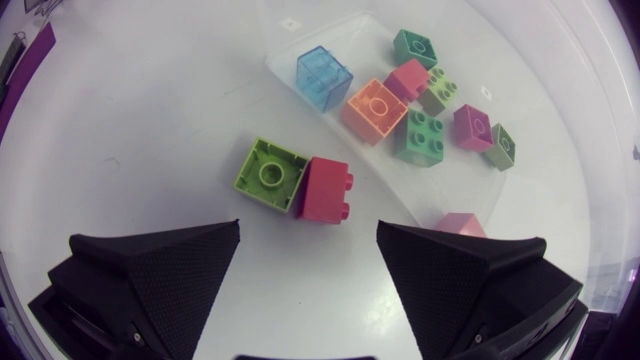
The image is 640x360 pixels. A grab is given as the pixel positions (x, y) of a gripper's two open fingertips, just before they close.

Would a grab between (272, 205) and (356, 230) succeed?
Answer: Yes

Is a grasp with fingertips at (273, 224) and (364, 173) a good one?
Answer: No

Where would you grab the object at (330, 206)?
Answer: [[307, 239], [324, 155]]

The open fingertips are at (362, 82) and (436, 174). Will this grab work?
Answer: Yes

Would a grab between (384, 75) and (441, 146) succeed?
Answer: Yes

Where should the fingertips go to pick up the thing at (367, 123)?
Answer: [[393, 67], [403, 170]]

